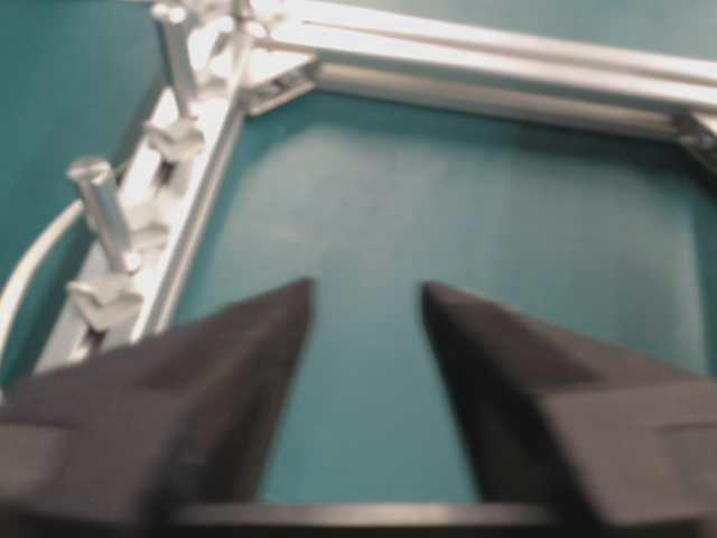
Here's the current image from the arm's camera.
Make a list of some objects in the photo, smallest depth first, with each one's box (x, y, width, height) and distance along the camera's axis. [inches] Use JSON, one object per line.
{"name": "silver metal peg", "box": [67, 157, 74, 116], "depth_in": 8.4}
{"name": "silver metal peg", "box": [151, 2, 46, 116], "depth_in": 10.4}

